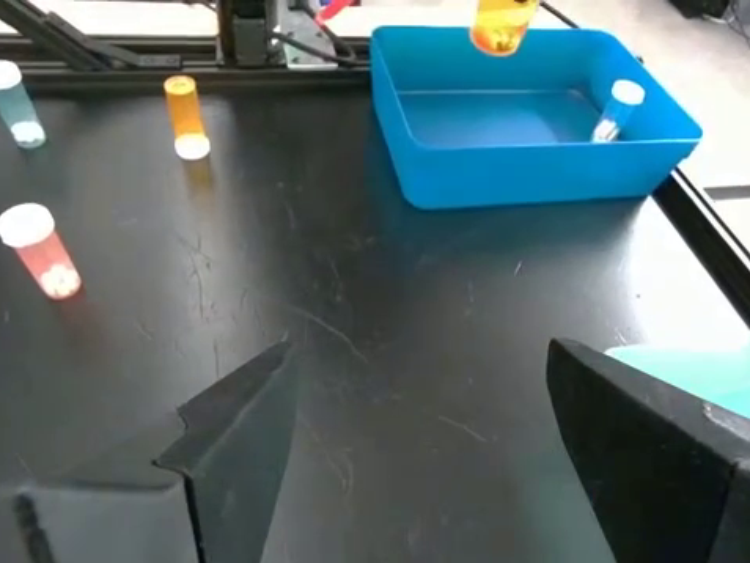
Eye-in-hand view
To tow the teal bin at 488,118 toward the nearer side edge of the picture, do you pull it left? no
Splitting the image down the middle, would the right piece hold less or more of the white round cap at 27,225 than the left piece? less
